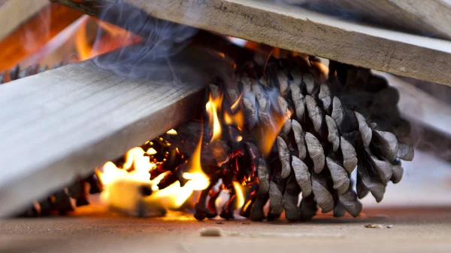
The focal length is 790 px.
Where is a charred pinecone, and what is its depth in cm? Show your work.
Pixel: (322, 137)
Endpoints: (250, 65), (381, 199)
Apparent size = √((381 − 250)² + (199 − 65)²) = 187 px
Real size ≈ 8.2 cm
Distance from the camera = focal length × real size ÷ apparent size = 790 × 8.2 ÷ 187 = 34.6 cm
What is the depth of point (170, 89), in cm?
34.4
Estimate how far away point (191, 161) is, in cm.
35.1
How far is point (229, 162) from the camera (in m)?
0.348
